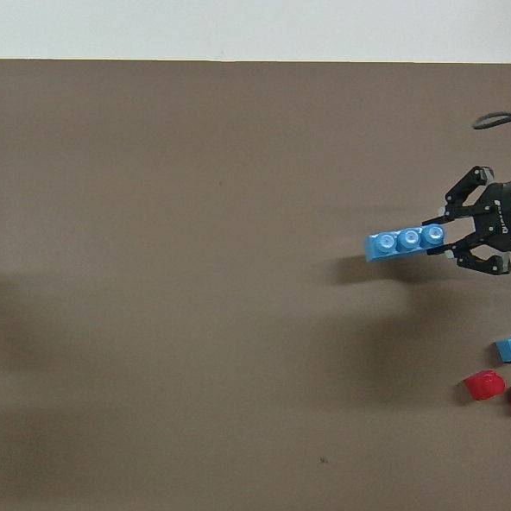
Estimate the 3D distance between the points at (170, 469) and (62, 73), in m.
0.607
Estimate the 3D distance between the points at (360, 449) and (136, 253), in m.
0.429
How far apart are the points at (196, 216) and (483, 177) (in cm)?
38.9
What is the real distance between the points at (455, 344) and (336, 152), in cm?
33.1
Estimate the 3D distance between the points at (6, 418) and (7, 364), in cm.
7.6
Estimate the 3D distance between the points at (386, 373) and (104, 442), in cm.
41.5
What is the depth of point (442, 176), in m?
0.881
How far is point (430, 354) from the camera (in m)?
0.850
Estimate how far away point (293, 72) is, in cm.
89.4
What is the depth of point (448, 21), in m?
0.916
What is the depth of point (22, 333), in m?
0.853
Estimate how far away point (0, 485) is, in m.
0.833
